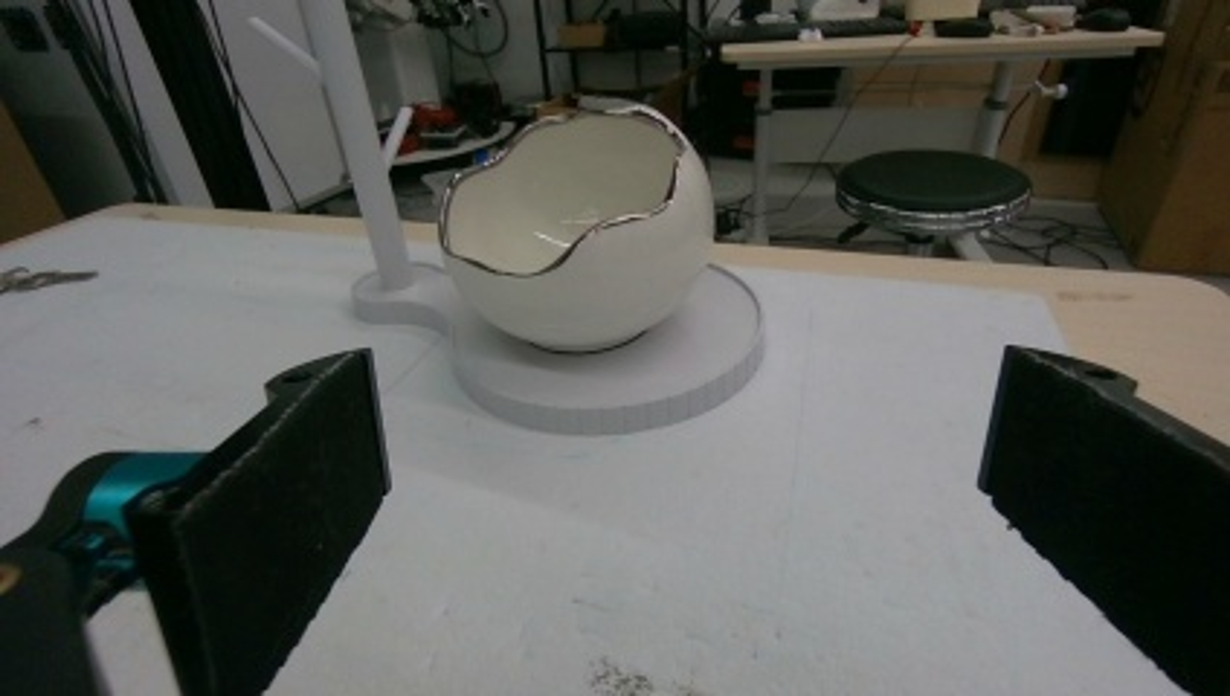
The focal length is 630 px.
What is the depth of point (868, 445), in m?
0.265
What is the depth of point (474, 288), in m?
0.283
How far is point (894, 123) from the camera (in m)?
1.684
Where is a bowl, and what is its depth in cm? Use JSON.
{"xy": [625, 242], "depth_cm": 25.7}
